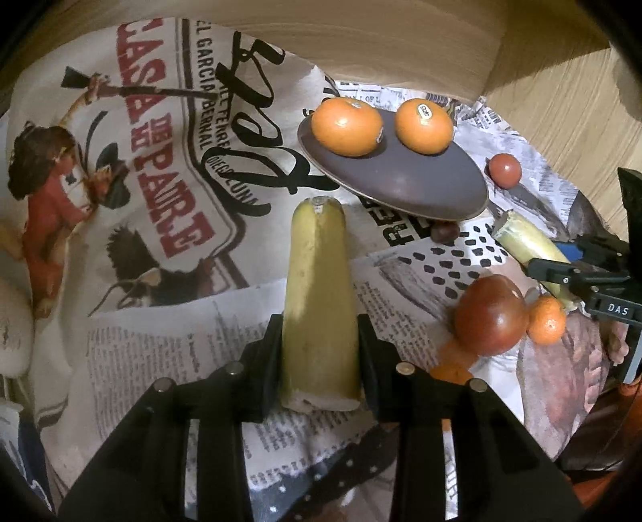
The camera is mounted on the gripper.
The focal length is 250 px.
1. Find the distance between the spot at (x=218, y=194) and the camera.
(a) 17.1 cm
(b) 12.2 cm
a
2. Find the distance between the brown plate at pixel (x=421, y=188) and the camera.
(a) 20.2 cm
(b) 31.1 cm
a
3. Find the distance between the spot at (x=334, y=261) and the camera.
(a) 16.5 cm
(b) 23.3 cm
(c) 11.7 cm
c
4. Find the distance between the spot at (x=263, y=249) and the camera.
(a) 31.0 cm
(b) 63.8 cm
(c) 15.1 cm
c
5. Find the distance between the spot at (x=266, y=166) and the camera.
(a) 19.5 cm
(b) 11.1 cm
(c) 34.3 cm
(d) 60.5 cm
a
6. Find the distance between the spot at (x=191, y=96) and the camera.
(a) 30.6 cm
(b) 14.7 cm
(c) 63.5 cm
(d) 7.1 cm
b
